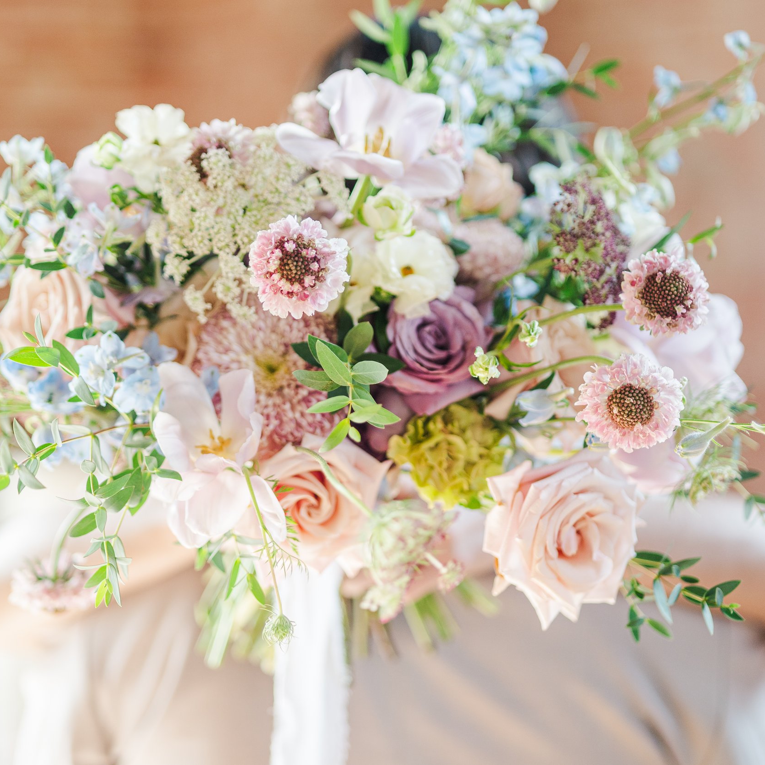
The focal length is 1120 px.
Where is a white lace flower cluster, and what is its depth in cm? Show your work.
Location: (231, 211)
Edge pixels: (171, 278), (283, 152)
Size in pixels = √((283 - 171)² + (278 - 152)²) = 169 px
True size ≈ 9.2 cm
Depth = focal length · true size / size in pixels = 1120 · 9.2 / 169 = 61.0 cm
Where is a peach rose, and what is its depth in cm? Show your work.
Location: (563, 533)
Edge pixels: (538, 618), (595, 453)
Size in pixels = √((595 - 538)² + (618 - 453)²) = 175 px
True size ≈ 9.3 cm
Depth = focal length · true size / size in pixels = 1120 · 9.3 / 175 = 59.5 cm
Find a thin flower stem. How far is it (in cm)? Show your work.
Location: (265, 541)
Edge pixels: (245, 470), (282, 614)
Size in pixels = √((282 - 245)² + (614 - 470)²) = 149 px
True size ≈ 7.5 cm
Depth = focal length · true size / size in pixels = 1120 · 7.5 / 149 = 56.4 cm
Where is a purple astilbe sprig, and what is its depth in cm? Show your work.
Location: (589, 242)
Edge pixels: (569, 180), (610, 319)
Size in pixels = √((610 - 569)² + (319 - 180)²) = 145 px
True size ≈ 8.1 cm
Depth = focal length · true size / size in pixels = 1120 · 8.1 / 145 = 62.6 cm
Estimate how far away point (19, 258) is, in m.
0.666
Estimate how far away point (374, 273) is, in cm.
62.9
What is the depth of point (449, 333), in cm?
62.8
